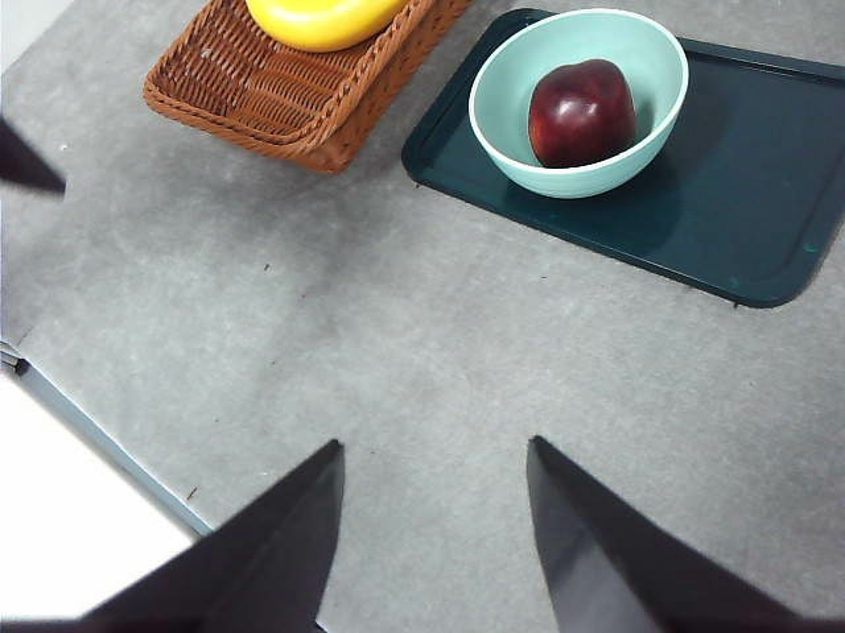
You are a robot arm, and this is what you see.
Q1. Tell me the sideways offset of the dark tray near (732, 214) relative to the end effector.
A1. About 167 mm to the right.

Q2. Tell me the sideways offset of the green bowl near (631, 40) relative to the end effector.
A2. About 115 mm to the right.

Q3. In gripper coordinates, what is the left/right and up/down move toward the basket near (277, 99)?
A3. You'd move 127 mm to the left and 60 mm up.

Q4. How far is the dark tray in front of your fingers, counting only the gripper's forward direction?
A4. 228 mm.

